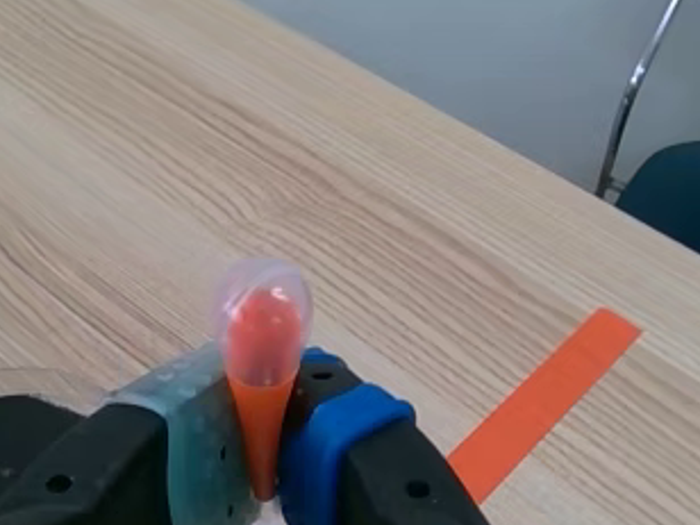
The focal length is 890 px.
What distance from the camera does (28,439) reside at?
0.943ft

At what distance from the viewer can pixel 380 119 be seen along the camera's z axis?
44.1 cm

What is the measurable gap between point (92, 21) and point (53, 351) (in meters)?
0.227

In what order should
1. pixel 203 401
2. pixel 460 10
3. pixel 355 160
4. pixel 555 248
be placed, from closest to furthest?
pixel 203 401, pixel 555 248, pixel 355 160, pixel 460 10

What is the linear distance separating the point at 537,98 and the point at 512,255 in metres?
0.699

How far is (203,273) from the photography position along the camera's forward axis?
354 mm

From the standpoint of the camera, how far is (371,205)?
1.287 feet

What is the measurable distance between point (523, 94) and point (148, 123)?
690 mm

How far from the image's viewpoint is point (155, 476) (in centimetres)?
9.2

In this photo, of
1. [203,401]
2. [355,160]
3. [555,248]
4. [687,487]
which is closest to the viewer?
[203,401]

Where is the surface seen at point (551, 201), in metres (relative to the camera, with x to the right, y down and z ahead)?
(0.090, -0.027, 0.406)

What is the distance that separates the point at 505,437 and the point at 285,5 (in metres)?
0.776

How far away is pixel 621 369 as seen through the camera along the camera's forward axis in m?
0.337

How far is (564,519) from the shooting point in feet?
0.939

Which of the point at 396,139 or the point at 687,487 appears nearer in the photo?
the point at 687,487

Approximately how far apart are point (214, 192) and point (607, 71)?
722 mm

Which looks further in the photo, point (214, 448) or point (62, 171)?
point (62, 171)

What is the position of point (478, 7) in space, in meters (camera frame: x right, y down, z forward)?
(0.136, -0.267, 0.975)

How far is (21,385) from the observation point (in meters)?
0.306

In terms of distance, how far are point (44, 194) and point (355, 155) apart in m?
0.138

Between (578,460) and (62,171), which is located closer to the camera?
(578,460)

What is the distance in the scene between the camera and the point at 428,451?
9.4 centimetres

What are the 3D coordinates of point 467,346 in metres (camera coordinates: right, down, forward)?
(0.044, 0.032, 0.338)
